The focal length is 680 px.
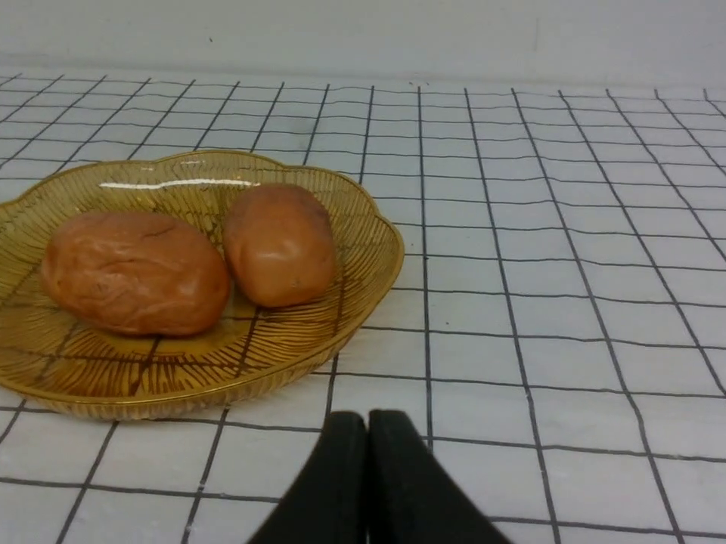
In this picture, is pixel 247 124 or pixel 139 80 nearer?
pixel 247 124

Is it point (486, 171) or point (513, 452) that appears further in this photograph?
point (486, 171)

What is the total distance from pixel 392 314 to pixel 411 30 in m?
0.419

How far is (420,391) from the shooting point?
338mm

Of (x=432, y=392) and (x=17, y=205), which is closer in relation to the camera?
(x=432, y=392)

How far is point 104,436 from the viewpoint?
0.309 m

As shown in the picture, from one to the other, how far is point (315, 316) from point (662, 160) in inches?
14.02

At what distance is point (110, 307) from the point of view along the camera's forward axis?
330mm

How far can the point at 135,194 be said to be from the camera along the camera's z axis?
1.492ft

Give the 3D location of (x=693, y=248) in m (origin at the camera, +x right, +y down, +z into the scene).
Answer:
(0.217, -0.015, 0.458)

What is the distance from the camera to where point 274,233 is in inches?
13.73

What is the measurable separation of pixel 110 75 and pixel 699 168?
578mm

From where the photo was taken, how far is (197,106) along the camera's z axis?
0.662m

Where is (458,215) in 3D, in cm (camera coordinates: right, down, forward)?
(6.8, -4.0, 48.8)

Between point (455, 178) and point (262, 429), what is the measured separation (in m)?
0.293

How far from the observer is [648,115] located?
66.5cm

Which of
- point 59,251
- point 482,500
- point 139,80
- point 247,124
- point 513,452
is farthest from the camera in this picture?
point 139,80

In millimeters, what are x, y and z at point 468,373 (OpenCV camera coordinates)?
(54, 52, 349)

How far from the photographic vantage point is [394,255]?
1.234 ft

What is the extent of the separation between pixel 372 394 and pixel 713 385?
171 mm

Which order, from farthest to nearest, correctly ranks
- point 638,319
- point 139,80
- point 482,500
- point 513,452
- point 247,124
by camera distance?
1. point 139,80
2. point 247,124
3. point 638,319
4. point 513,452
5. point 482,500

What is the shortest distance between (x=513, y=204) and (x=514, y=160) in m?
0.078

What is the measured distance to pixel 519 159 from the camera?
1.878ft
